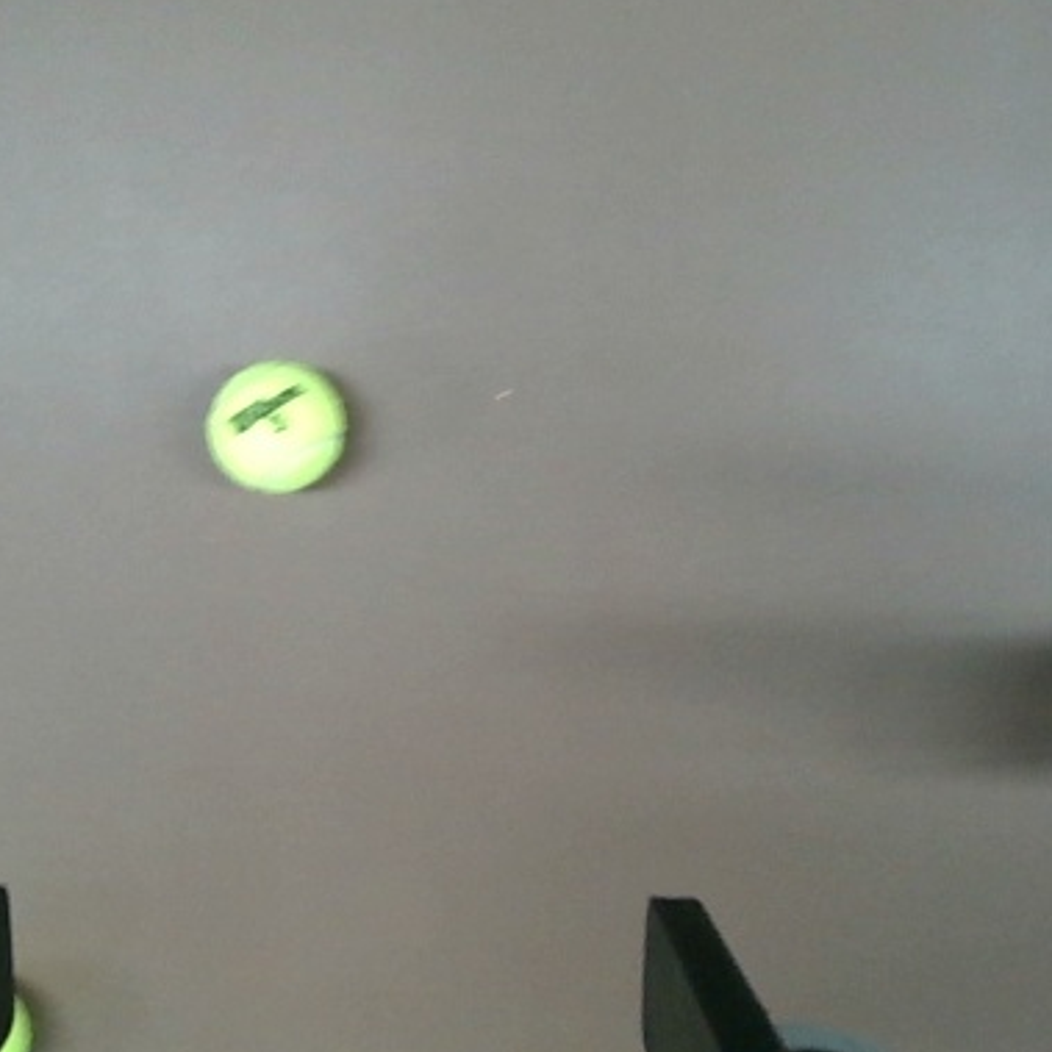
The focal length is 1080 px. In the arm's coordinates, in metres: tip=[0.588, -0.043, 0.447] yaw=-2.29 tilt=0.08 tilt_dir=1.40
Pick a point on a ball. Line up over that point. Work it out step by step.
Ball: at (273, 428)
Where the gripper would land: (434, 556)
Gap right in the picture ~ -0.077 m
Gap up in the picture ~ 0.075 m
Picture right, in the arm's axes = (cos(yaw), sin(yaw)) = (cos(-2.29), sin(-2.29)) = (-0.659, -0.752)
Picture up, in the arm's axes = (-sin(yaw), cos(yaw)) = (0.752, -0.659)
Move = gap right * picture right + gap up * picture up = -0.077 * (-0.659, -0.752) + 0.075 * (0.752, -0.659) = (0.107, 0.008) m
Target = tip + move = (0.588, -0.043) + (0.107, 0.008) = (0.695, -0.035) m
Length of the move = sqrt(0.107**2 + 0.008**2) = 0.107 m
Lined up before moving (within 0.02 m)? 0.107 >= 0.02, so no
